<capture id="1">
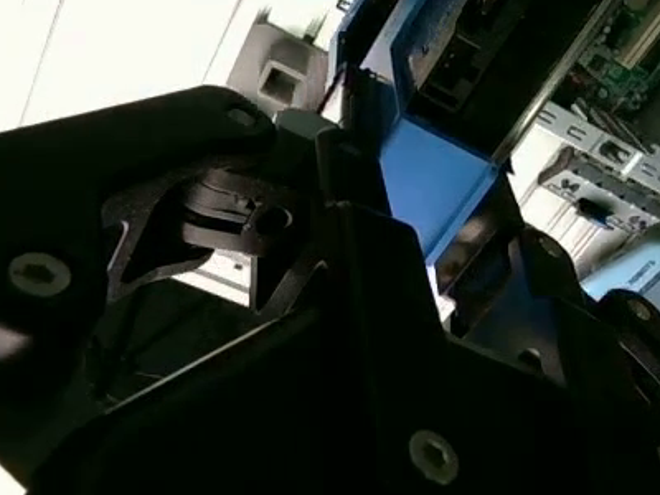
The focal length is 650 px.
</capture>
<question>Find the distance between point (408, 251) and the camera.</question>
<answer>92 mm</answer>
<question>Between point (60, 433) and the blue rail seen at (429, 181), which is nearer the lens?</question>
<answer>point (60, 433)</answer>
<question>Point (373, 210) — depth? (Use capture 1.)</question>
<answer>101 mm</answer>
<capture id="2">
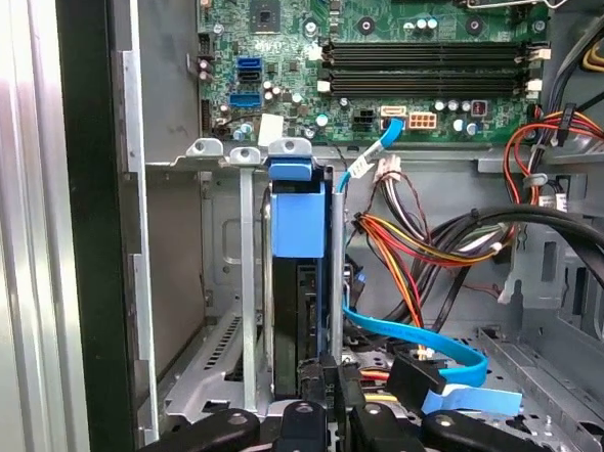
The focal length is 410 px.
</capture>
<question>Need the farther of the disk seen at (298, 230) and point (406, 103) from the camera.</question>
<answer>point (406, 103)</answer>
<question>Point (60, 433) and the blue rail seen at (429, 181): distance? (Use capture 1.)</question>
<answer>78 mm</answer>
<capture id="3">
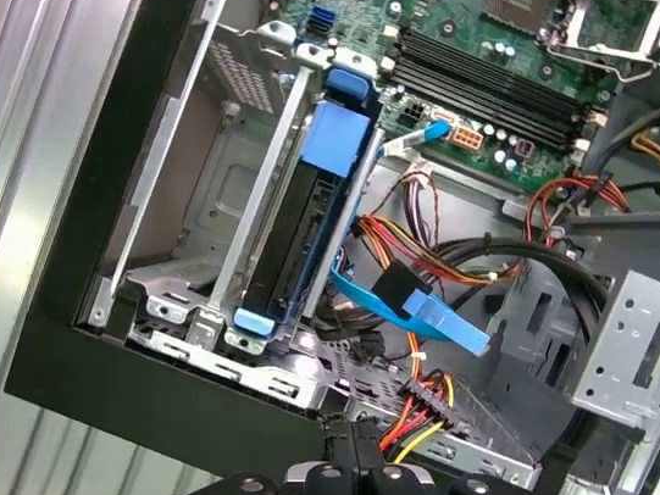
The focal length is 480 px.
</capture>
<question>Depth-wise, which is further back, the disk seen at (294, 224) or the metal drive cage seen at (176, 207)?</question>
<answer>the metal drive cage</answer>
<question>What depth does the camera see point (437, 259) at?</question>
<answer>284 mm</answer>
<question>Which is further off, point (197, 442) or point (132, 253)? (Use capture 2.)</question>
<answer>point (132, 253)</answer>
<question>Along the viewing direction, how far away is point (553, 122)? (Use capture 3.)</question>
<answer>337 mm</answer>
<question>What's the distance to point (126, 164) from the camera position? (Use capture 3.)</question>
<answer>181 mm</answer>
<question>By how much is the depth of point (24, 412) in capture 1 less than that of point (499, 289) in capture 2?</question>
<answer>251 mm</answer>
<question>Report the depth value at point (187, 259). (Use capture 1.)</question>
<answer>106 mm</answer>
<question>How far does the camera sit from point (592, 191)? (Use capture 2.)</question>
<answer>233 mm</answer>
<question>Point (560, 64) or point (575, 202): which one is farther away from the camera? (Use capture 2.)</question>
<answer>point (560, 64)</answer>
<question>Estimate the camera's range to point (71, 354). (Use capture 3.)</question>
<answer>183 mm</answer>
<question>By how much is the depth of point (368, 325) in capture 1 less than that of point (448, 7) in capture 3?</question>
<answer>260 mm</answer>
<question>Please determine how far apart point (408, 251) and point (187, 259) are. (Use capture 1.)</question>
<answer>37 mm</answer>
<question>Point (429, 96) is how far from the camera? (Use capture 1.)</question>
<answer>121 mm</answer>
